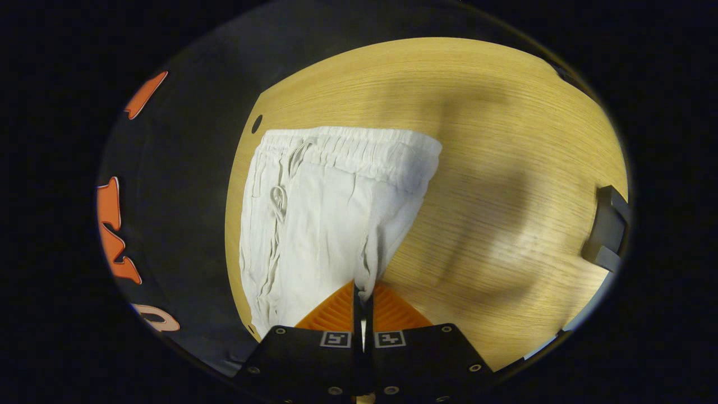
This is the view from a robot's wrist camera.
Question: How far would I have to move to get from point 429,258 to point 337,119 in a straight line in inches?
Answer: 6.9

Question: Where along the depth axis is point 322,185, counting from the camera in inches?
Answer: 6.4

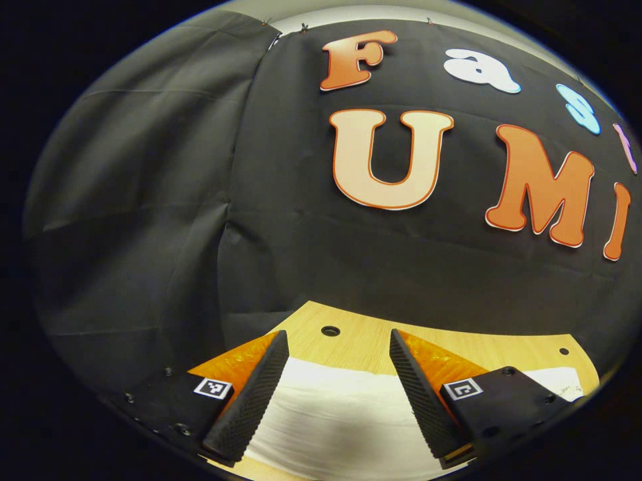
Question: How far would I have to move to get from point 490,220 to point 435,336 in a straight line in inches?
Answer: 17.4

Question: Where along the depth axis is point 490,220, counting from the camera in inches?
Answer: 16.3

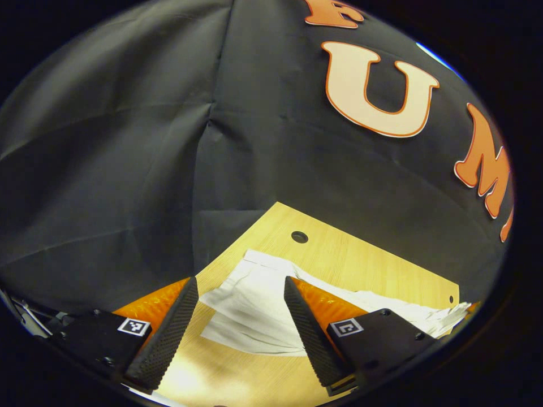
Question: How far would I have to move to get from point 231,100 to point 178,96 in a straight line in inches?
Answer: 4.2

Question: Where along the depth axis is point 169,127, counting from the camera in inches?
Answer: 11.8

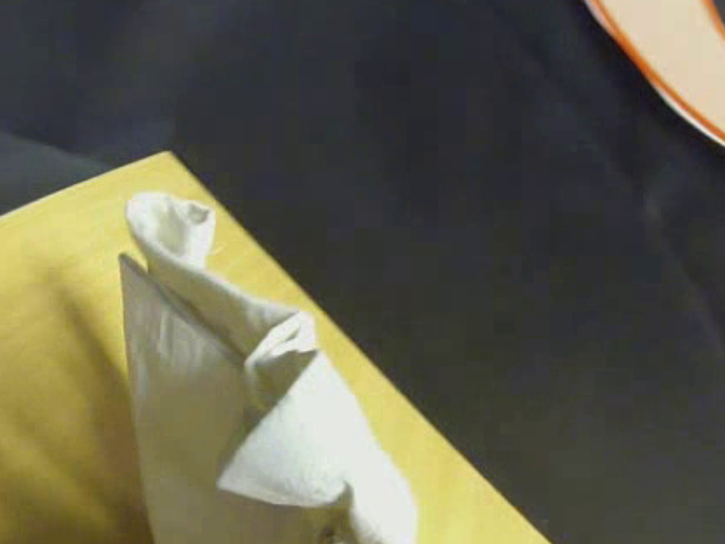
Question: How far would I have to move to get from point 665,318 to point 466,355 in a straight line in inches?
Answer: 7.3

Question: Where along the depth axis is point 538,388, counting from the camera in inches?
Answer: 19.5

